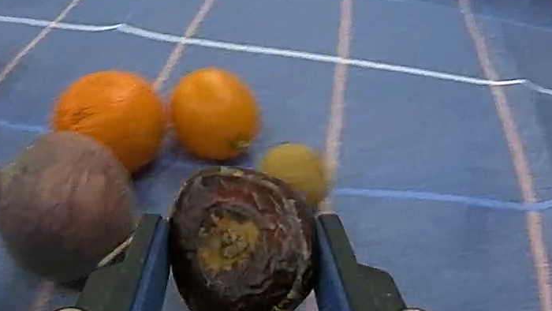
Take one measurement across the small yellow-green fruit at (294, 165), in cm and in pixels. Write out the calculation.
Physical span ≈ 2.5 cm
Edge pixels: (271, 150), (328, 188)
Span in pixels = √((328 − 271)² + (188 − 150)²) = 69 px
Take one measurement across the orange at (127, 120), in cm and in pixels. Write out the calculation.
Physical span ≈ 4.3 cm
Edge pixels: (68, 87), (163, 140)
Span in pixels = √((163 − 68)² + (140 − 87)²) = 109 px
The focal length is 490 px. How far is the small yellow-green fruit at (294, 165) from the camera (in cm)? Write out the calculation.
Depth = focal length × physical span ÷ span in pixels = 490 × 2.5 ÷ 69 = 17.8 cm
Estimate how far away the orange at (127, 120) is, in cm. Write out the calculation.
Depth = focal length × physical span ÷ span in pixels = 490 × 4.3 ÷ 109 = 19.3 cm
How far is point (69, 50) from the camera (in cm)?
26.4
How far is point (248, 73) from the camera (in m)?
0.251
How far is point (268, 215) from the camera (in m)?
0.108
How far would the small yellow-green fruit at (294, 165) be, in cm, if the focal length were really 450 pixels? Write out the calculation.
Depth = focal length × physical span ÷ span in pixels = 450 × 2.5 ÷ 69 = 16.3 cm
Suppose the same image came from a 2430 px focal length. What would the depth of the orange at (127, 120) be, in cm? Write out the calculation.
Depth = focal length × physical span ÷ span in pixels = 2430 × 4.3 ÷ 109 = 95.9 cm
